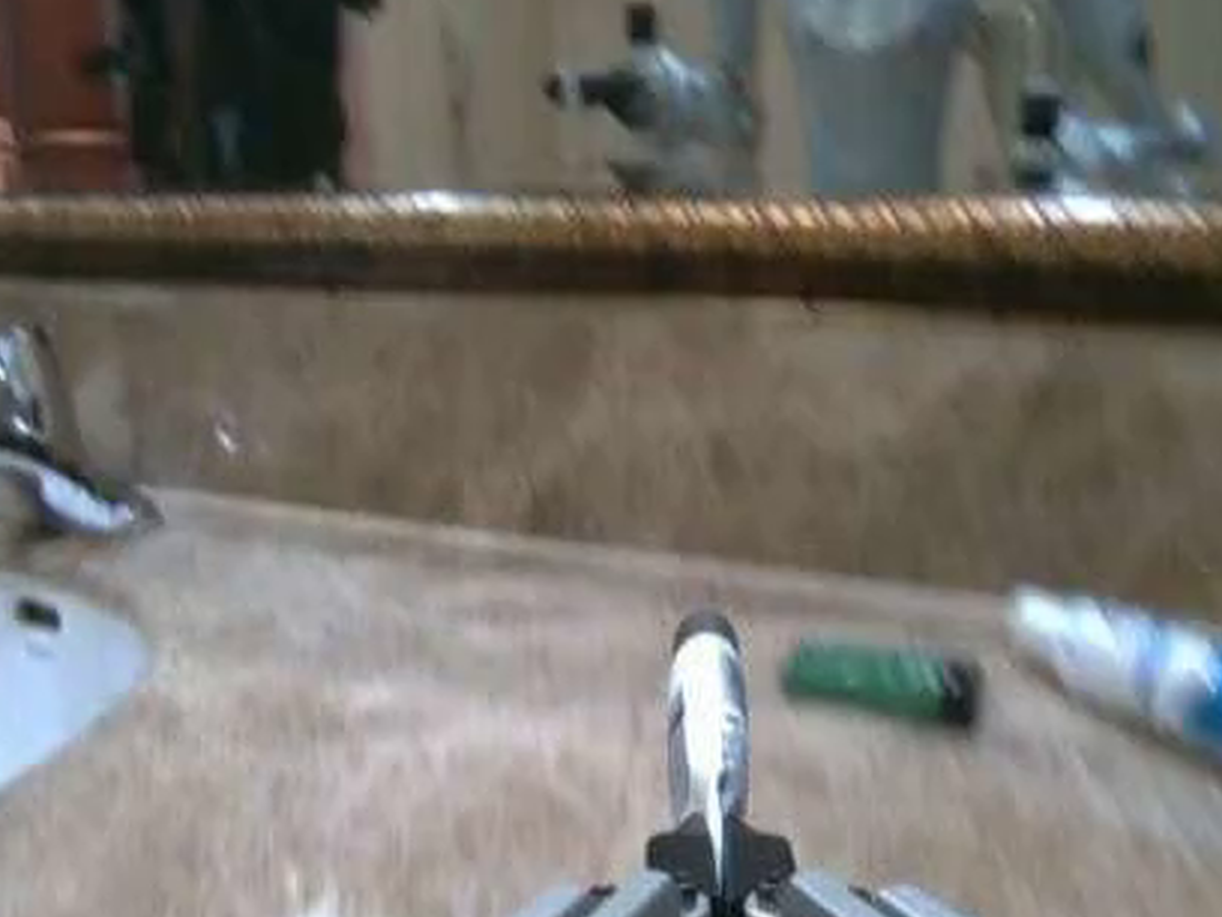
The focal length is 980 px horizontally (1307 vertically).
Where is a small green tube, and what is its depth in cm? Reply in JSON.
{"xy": [885, 681], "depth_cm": 48.0}
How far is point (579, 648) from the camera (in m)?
0.555
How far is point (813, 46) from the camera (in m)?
1.238
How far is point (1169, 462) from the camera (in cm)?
52.2
